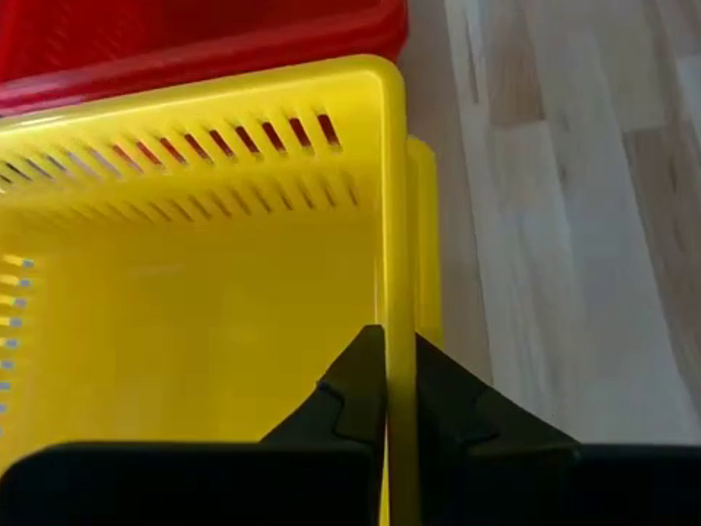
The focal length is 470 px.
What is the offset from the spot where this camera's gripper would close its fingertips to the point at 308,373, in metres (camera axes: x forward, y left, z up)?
(0.049, 0.025, -0.017)

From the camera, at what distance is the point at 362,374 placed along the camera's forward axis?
0.257 ft

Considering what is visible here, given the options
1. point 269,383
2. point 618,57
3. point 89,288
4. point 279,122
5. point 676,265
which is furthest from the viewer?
point 618,57

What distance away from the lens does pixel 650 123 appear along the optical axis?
1.049 ft

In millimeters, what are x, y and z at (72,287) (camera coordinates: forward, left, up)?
(187, 111, -10)

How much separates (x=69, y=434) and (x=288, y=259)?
0.10 m

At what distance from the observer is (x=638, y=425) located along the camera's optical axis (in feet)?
0.89

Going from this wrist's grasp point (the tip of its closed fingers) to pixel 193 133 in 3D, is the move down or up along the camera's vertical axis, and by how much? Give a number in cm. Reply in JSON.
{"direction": "up", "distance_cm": 5.8}

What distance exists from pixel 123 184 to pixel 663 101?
0.34m

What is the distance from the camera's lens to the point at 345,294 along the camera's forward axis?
0.16 meters

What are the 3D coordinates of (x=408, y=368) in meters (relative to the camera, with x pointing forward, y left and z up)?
(0.084, -0.010, -0.019)

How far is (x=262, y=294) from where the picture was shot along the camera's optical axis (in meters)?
0.17

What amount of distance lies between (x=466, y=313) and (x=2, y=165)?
0.847 feet

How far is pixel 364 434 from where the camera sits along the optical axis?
2.36 inches

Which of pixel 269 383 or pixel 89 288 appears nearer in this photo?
pixel 269 383

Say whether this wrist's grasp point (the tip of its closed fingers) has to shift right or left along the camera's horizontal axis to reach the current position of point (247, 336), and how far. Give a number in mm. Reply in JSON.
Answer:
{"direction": "left", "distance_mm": 47}

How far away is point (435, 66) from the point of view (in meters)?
0.38

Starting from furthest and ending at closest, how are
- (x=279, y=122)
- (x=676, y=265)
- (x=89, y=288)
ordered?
(x=676, y=265), (x=89, y=288), (x=279, y=122)

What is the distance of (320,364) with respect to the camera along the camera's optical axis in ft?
0.52

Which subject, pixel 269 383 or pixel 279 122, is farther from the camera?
pixel 269 383

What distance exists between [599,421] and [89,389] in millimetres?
269

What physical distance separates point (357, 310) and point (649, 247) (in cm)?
23.3

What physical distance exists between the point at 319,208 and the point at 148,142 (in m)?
0.06

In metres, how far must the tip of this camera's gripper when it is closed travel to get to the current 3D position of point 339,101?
0.07

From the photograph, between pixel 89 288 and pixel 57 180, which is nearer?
pixel 57 180

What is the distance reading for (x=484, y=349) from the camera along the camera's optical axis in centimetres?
30.5

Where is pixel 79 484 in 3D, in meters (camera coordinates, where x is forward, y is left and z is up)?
(0.034, 0.020, -0.016)
